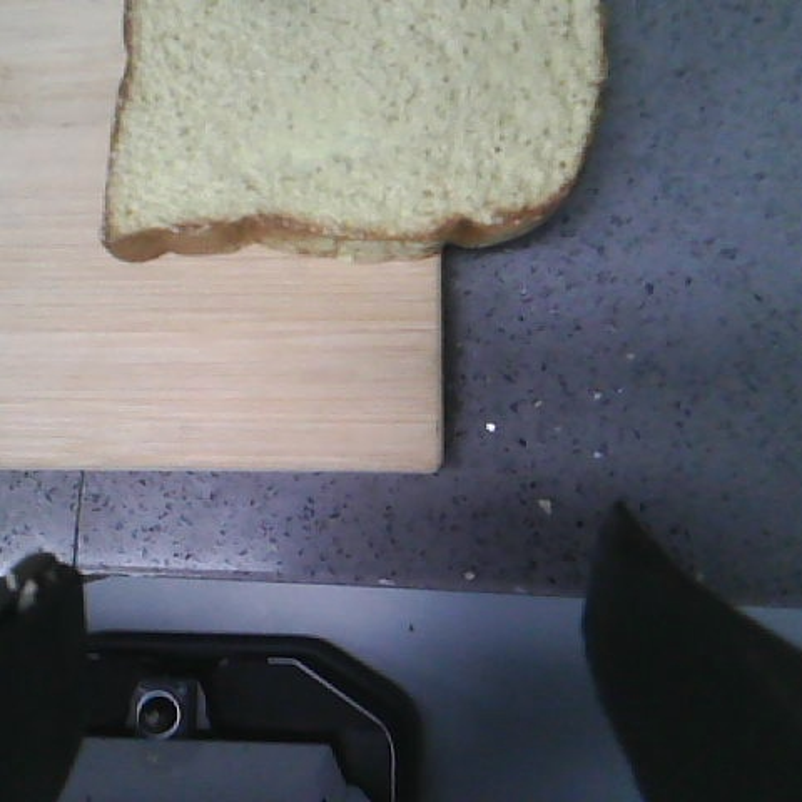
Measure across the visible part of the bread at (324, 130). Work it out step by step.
Actual size ≈ 13.7 cm
Edges: (114, 130), (590, 130)
Size in the image = 590 - 114 = 476 px
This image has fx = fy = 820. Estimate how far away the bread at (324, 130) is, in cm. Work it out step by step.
Distance from the camera = focal length × actual size / size in the image = 820 × 13.7 / 476 = 23.6 cm
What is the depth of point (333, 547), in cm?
25.0
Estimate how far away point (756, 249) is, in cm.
25.1
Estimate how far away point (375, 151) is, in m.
0.235
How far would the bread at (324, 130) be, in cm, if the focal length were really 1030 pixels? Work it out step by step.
Distance from the camera = focal length × actual size / size in the image = 1030 × 13.7 / 476 = 29.6 cm
